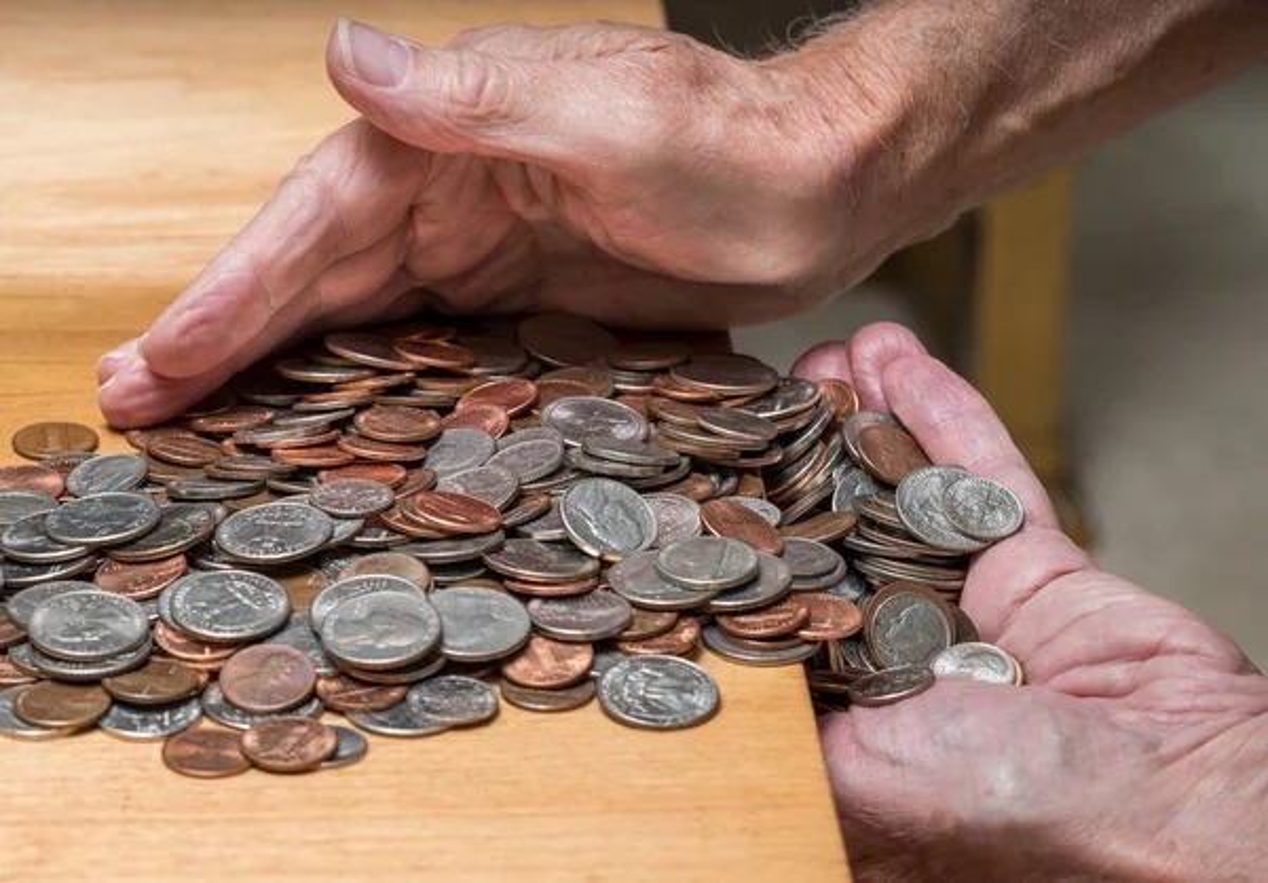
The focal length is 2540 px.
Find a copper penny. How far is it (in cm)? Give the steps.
Pixel: (288, 744)
Opposite edges: (244, 746), (337, 744)
Apparent size = √((337 − 244)² + (746 − 744)²) = 93 px
Real size ≈ 1.8 cm
Depth = focal length × real size / apparent size = 2540 × 1.8 / 93 = 49.2 cm
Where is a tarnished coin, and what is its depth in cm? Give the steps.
Pixel: (658, 693)
Opposite edges: (599, 689), (719, 696)
Apparent size = √((719 − 599)² + (696 − 689)²) = 120 px
Real size ≈ 2.5 cm
Depth = focal length × real size / apparent size = 2540 × 2.5 / 120 = 52.9 cm
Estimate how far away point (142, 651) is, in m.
0.52
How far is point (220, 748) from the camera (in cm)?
50.2
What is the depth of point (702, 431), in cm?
60.9
